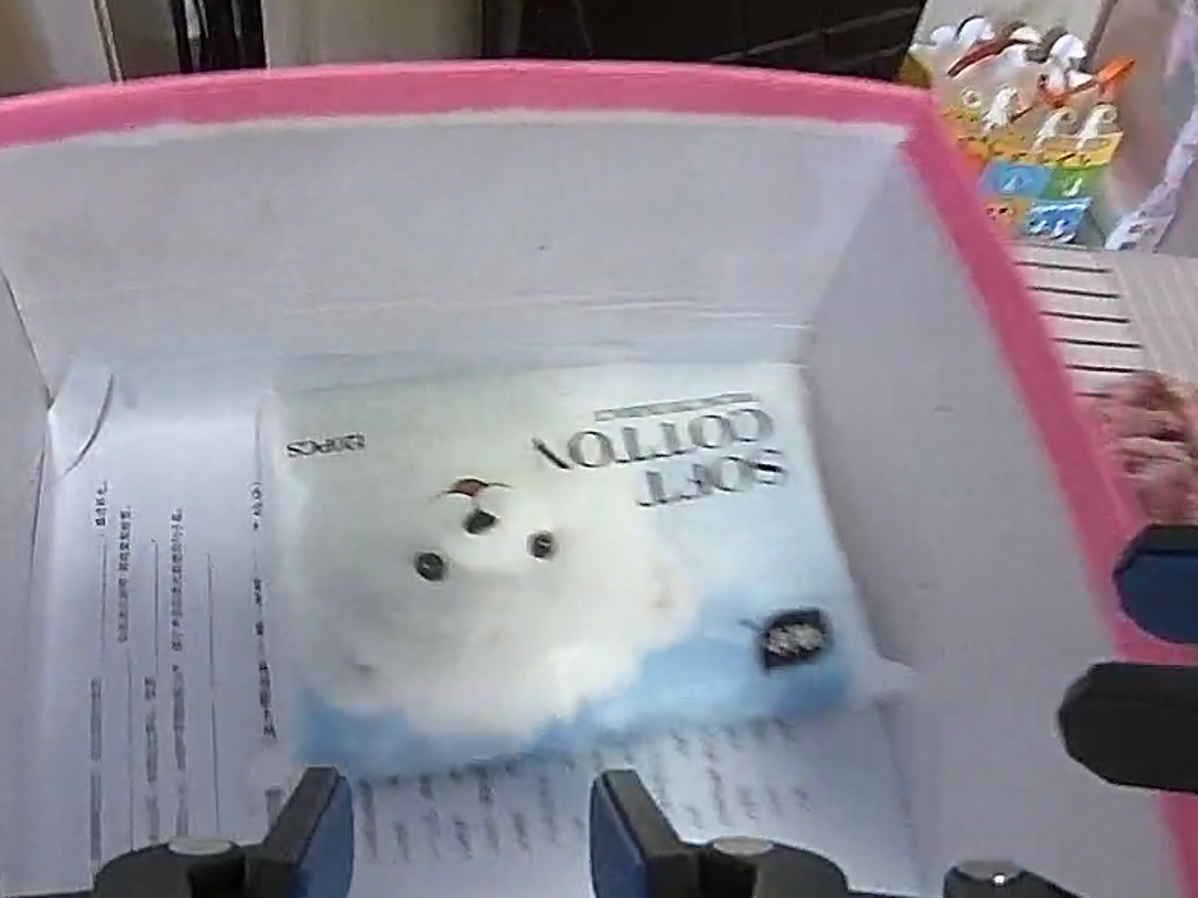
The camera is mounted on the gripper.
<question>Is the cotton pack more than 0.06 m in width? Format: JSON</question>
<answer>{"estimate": true}</answer>
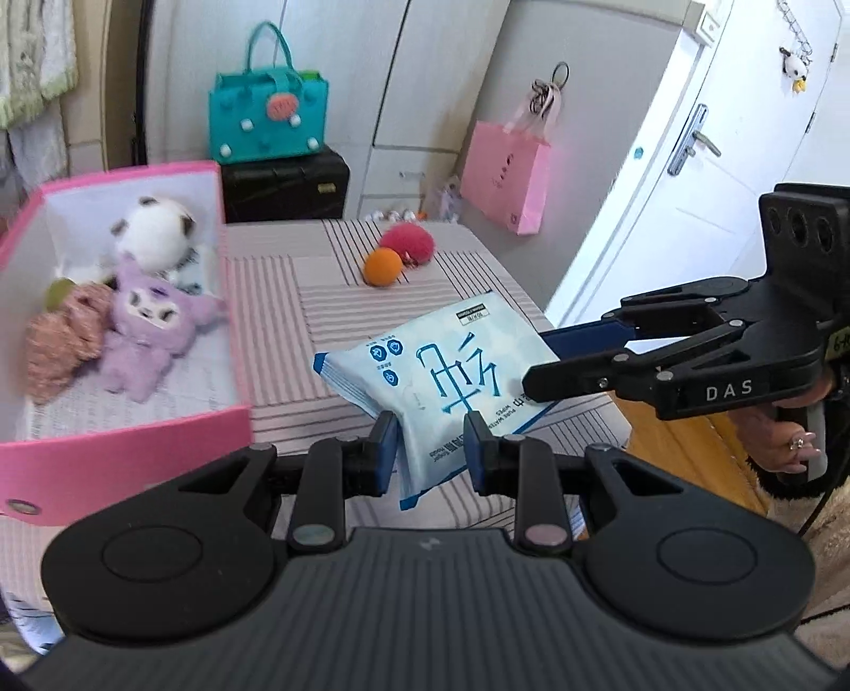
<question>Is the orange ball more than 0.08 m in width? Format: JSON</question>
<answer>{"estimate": false}</answer>
